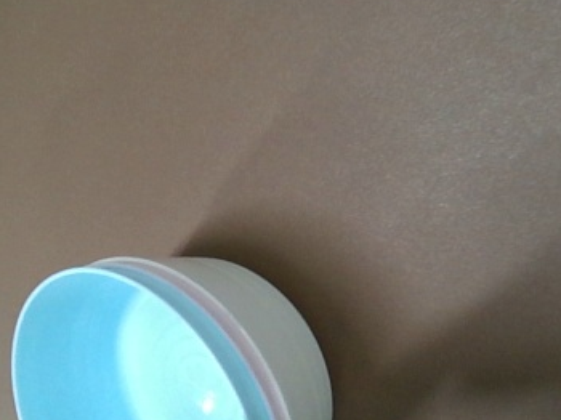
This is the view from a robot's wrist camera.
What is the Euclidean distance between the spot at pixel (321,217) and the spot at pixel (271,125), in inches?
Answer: 1.4in
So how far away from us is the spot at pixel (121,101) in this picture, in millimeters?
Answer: 255mm
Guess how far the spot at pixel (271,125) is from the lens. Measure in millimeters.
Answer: 218mm
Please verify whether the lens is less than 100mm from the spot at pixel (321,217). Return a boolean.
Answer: false
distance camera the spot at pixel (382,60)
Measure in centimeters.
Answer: 19.3cm
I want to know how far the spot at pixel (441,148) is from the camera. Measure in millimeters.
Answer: 187mm
